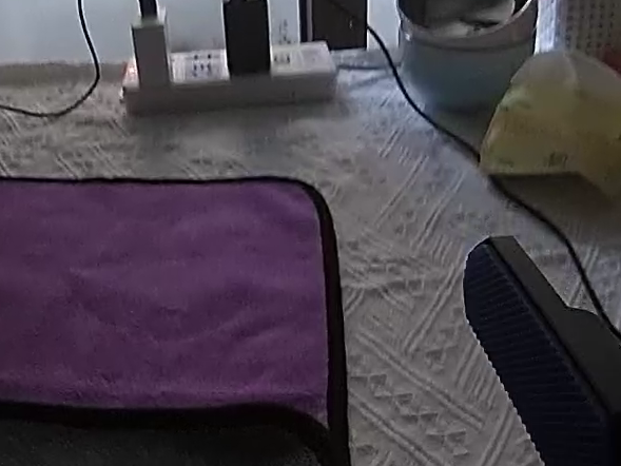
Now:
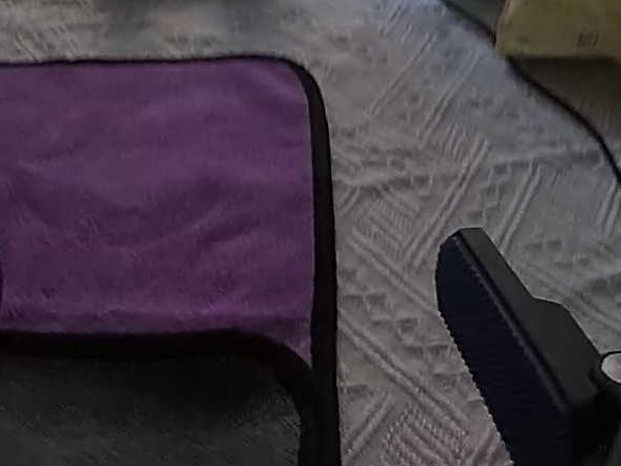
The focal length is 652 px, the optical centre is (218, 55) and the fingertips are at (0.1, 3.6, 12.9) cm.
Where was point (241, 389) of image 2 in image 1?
[273, 449]
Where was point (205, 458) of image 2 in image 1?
out of view
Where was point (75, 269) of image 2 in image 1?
[129, 358]
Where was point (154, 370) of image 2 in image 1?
[201, 437]
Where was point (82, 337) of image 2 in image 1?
[139, 412]
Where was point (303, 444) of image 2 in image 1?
out of view
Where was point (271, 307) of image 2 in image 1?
[294, 386]
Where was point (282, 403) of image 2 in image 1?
[306, 458]
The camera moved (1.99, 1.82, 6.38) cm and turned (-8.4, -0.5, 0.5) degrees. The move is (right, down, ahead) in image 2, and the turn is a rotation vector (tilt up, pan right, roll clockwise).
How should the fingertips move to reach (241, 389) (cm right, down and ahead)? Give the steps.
In image 1: (273, 449)
Lens distortion: too large to triangulate
Depth ~ 20.4 cm
Right of the camera ~ 0.8 cm
Down from the camera ~ 11.6 cm
Offset = (right, down, depth) - fingertips = (0.8, 11.6, 20.4) - (0.1, 3.6, 12.9) = (0.7, 8.0, 7.5) cm
Between the fingers? no
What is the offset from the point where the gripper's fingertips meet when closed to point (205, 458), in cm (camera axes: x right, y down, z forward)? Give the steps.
In image 1: out of view, so can't triangulate
Depth ~ 18.0 cm
Right of the camera ~ -0.4 cm
Down from the camera ~ 12.9 cm
Offset = (right, down, depth) - fingertips = (-0.4, 12.9, 18.0) - (0.1, 3.6, 12.9) = (-0.5, 9.3, 5.1) cm
Between the fingers? no
